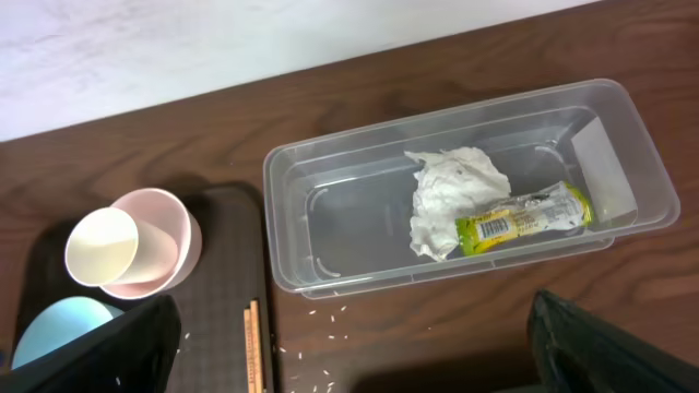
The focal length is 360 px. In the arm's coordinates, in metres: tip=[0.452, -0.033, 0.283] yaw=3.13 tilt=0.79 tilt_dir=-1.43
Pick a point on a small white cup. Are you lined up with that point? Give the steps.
Small white cup: pixel (120, 251)
Going straight down, the gripper lands at: (390, 323)
Gap right in the picture: about -0.252 m
Gap up in the picture: about 0.063 m
Picture right, in the arm's axes = (cos(yaw), sin(yaw)) = (cos(3.13), sin(3.13)) = (-1.000, 0.012)
Picture up, in the arm's axes = (-sin(yaw), cos(yaw)) = (-0.012, -1.000)
Move = gap right * picture right + gap up * picture up = -0.252 * (-1.000, 0.012) + 0.063 * (-0.012, -1.000) = (0.251, -0.066) m
Goal = tip + move = (0.452, -0.033) + (0.251, -0.066) = (0.703, -0.099) m
Length of the move = sqrt(0.251^2 + (-0.066)^2) = 0.260 m
Lined up (within 0.02 m)? 0.260 >= 0.02, so no
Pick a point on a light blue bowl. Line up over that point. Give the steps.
Light blue bowl: pixel (76, 314)
Going straight down, the gripper lands at: (390, 323)
Gap right in the picture: about -0.350 m
Gap up in the picture: about 0.006 m
Picture right, in the arm's axes = (cos(yaw), sin(yaw)) = (cos(3.13), sin(3.13)) = (-1.000, 0.012)
Picture up, in the arm's axes = (-sin(yaw), cos(yaw)) = (-0.012, -1.000)
Move = gap right * picture right + gap up * picture up = -0.350 * (-1.000, 0.012) + 0.006 * (-0.012, -1.000) = (0.350, -0.010) m
Goal = tip + move = (0.452, -0.033) + (0.350, -0.010) = (0.802, -0.043) m
Length of the move = sqrt(0.350^2 + (-0.010)^2) = 0.350 m
Already lined up (within 0.02 m)? 0.350 >= 0.02, so no
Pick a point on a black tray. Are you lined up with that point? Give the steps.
Black tray: pixel (226, 280)
Going straight down, the gripper lands at: (390, 323)
Gap right in the picture: about -0.183 m
Gap up in the picture: about 0.045 m
Picture right, in the arm's axes = (cos(yaw), sin(yaw)) = (cos(3.13), sin(3.13)) = (-1.000, 0.012)
Picture up, in the arm's axes = (-sin(yaw), cos(yaw)) = (-0.012, -1.000)
Move = gap right * picture right + gap up * picture up = -0.183 * (-1.000, 0.012) + 0.045 * (-0.012, -1.000) = (0.182, -0.047) m
Goal = tip + move = (0.452, -0.033) + (0.182, -0.047) = (0.634, -0.080) m
Length of the move = sqrt(0.182^2 + (-0.047)^2) = 0.188 m
Lined up (within 0.02 m)? 0.188 >= 0.02, so no
